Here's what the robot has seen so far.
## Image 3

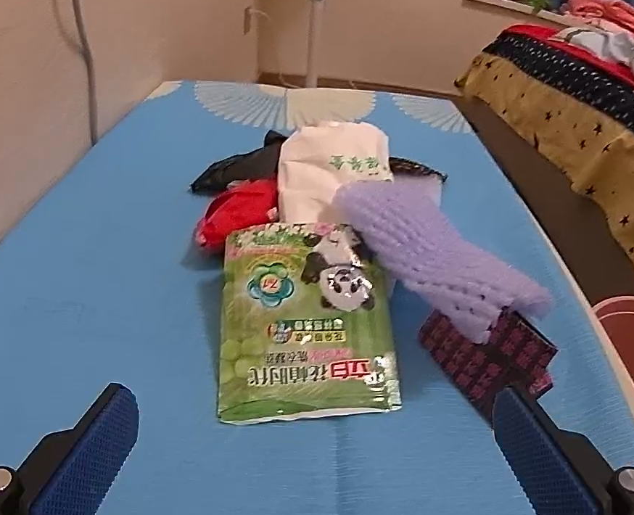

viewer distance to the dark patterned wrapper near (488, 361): 23.0 centimeters
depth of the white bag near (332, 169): 31.3 centimeters
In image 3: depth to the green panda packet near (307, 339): 24.8 centimeters
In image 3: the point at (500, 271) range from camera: 24.0 centimeters
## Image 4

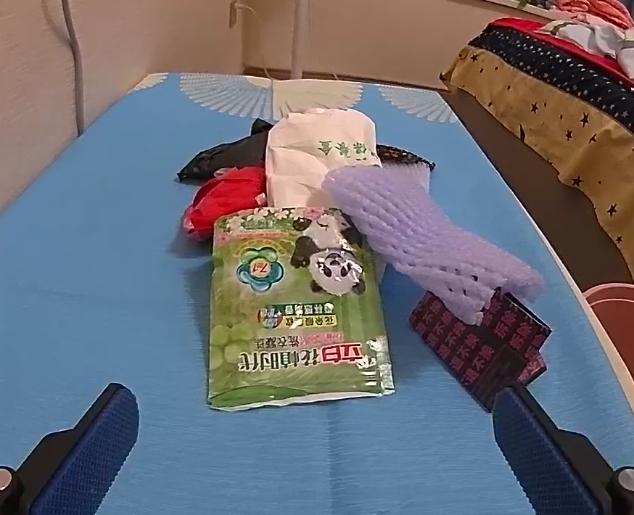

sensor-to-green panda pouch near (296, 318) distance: 24.7 centimeters
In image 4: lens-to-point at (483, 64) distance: 104.1 centimeters
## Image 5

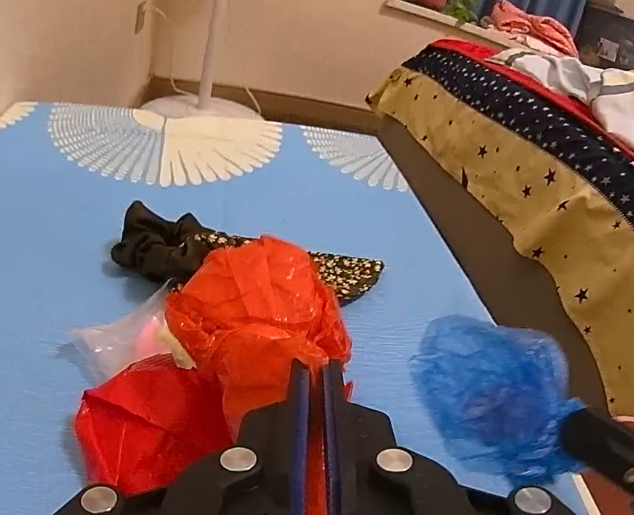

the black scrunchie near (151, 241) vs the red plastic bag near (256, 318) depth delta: 10.6 centimeters
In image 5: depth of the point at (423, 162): 92.8 centimeters
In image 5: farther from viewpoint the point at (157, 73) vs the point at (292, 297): The point at (157, 73)
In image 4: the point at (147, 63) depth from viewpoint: 61.1 centimeters
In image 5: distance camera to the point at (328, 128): 153.1 centimeters
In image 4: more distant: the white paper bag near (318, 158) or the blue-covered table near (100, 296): The white paper bag
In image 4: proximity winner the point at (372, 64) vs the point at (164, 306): The point at (164, 306)
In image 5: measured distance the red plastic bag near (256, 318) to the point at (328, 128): 146.1 centimeters
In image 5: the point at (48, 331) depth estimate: 21.5 centimeters
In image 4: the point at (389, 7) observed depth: 141.7 centimeters
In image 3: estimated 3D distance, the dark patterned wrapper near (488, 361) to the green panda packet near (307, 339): 10.2 centimeters
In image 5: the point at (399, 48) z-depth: 143.3 centimeters
